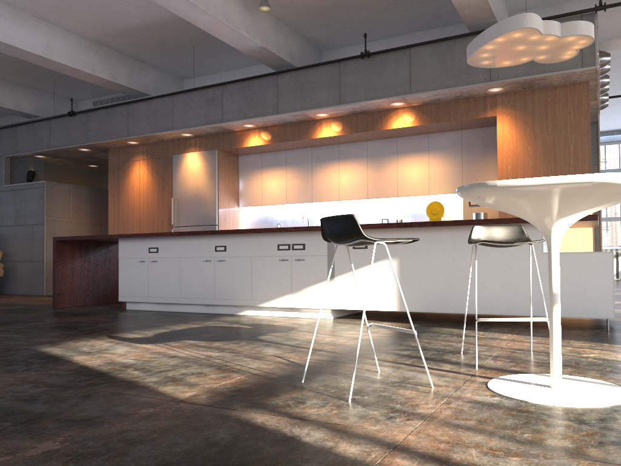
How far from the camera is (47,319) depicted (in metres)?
5.81

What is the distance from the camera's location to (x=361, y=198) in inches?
327

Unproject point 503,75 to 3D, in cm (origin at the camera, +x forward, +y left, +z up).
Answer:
(638, -201, 201)

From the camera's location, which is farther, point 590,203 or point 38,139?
point 38,139

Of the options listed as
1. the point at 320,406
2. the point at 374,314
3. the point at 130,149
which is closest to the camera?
the point at 320,406

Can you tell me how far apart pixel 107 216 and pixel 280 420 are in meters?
10.4

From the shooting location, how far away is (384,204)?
838cm

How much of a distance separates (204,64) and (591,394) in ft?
27.6

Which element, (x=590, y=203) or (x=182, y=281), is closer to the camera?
(x=590, y=203)

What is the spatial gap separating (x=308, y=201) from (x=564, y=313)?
496 centimetres

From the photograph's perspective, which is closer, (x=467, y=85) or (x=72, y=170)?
(x=467, y=85)

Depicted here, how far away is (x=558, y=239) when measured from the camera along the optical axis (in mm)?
2507

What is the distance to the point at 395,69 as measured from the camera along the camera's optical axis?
22.9 ft

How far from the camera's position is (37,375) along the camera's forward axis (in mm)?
2931

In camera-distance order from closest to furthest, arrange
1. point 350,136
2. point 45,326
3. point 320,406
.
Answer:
1. point 320,406
2. point 45,326
3. point 350,136

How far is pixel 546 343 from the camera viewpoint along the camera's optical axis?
3.87 meters

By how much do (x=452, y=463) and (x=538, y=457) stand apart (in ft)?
0.91

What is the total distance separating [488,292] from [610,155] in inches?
466

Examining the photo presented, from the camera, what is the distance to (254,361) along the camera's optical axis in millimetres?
3287

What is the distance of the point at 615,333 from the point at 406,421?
3.03 meters

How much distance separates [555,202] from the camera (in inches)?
91.0

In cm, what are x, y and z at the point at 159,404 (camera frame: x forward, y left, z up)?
(232, 75, -69)

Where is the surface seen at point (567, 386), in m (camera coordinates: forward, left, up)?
(2.54, -1.11, -0.67)
